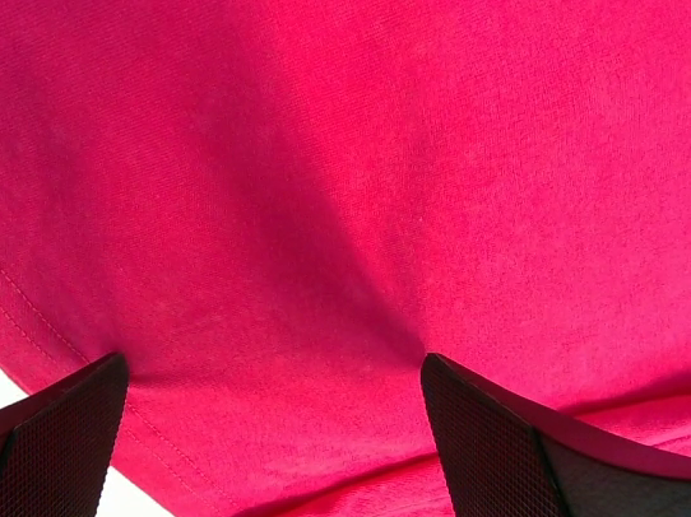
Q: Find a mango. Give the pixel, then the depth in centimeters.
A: no mango visible
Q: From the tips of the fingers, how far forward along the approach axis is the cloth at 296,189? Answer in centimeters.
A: 2.0 cm
